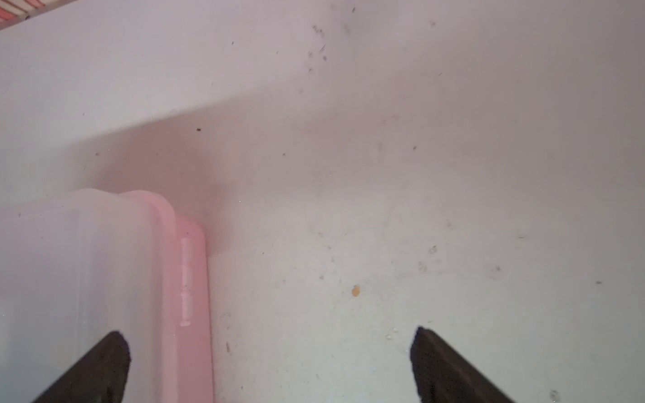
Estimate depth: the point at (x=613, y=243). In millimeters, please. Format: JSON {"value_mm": 243}
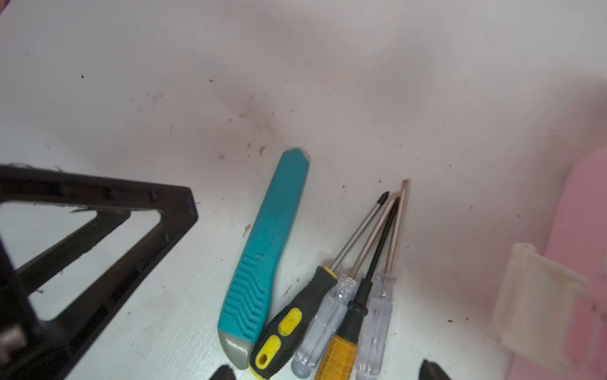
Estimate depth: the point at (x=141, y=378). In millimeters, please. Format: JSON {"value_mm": 231}
